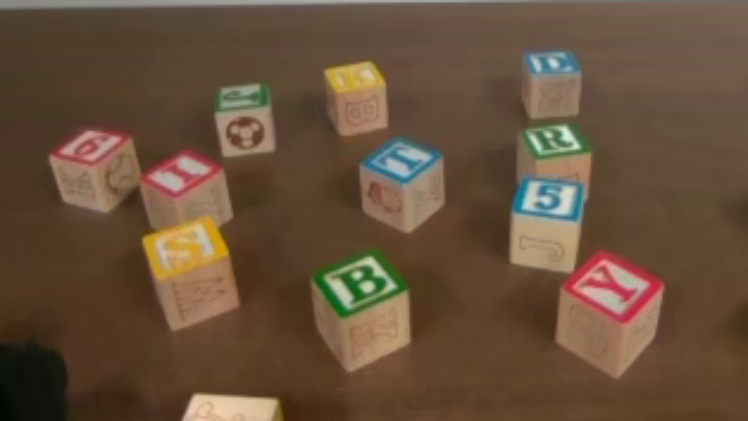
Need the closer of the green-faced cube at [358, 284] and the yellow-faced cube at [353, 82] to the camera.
The green-faced cube

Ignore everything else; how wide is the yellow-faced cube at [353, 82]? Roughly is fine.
3 cm

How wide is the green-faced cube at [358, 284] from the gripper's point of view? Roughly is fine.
4 cm

